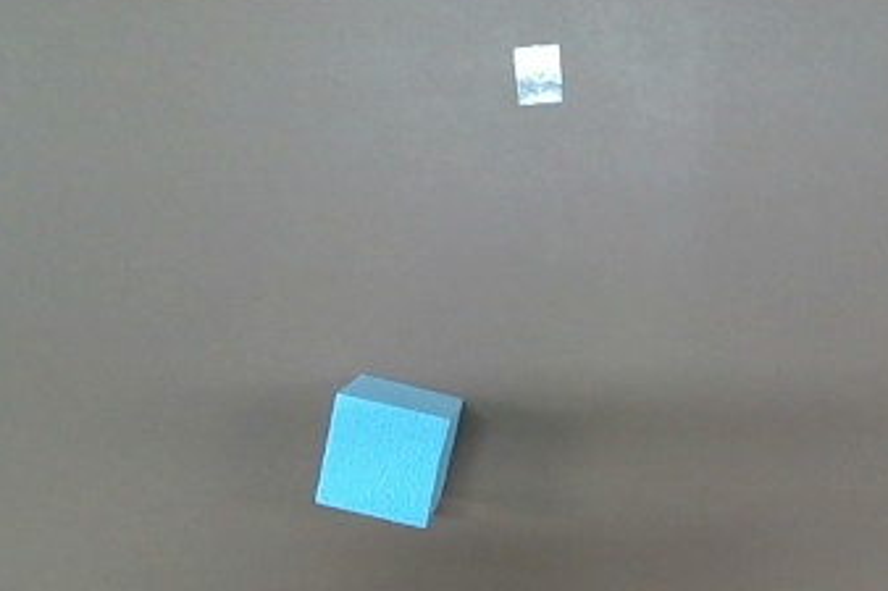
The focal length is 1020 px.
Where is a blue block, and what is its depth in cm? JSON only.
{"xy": [392, 432], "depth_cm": 52.5}
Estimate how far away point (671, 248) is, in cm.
56.8
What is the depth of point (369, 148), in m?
0.555
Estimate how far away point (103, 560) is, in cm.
59.8
